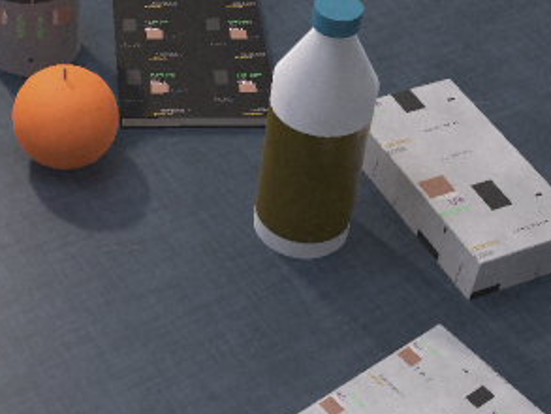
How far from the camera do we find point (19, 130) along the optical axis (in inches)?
35.60

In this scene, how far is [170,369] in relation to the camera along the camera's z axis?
81.7 cm

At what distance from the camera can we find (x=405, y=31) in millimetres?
1103

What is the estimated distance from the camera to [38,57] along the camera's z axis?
3.251 ft

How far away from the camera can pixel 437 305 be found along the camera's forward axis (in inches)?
34.73

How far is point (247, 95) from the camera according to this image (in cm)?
100.3

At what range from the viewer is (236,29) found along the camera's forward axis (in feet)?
3.487

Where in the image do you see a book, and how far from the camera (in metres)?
[190, 55], 1.032 metres

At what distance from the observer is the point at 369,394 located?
0.776m

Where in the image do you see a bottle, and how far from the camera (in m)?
[316, 134], 0.821 m

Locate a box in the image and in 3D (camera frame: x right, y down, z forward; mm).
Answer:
[469,191], at (134, -11, 912)
